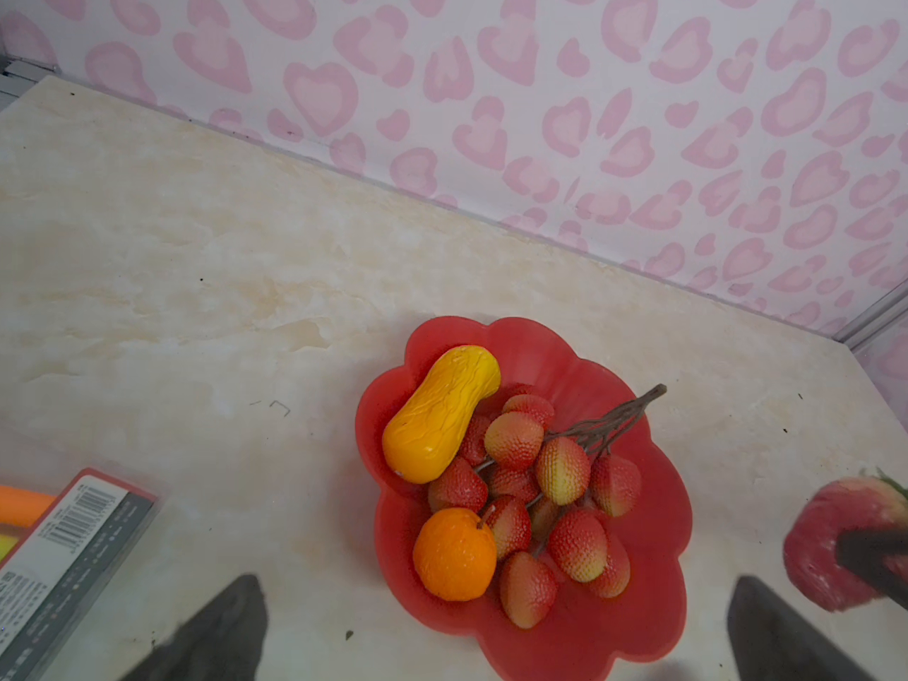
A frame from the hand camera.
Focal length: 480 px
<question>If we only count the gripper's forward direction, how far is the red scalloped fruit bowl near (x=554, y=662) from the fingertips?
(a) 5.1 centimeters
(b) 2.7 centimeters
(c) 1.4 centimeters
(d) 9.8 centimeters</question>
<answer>(d)</answer>
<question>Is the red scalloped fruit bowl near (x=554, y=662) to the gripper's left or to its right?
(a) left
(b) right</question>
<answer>(b)</answer>
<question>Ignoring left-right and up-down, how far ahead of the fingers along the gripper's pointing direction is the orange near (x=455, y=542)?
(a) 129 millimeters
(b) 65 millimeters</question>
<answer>(a)</answer>
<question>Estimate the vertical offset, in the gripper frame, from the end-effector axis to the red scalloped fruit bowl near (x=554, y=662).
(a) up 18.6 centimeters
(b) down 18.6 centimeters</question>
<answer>(b)</answer>
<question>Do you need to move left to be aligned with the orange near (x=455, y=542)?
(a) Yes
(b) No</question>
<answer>(a)</answer>
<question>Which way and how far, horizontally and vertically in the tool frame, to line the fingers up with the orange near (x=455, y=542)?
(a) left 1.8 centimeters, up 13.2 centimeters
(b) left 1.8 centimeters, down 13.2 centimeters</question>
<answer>(b)</answer>
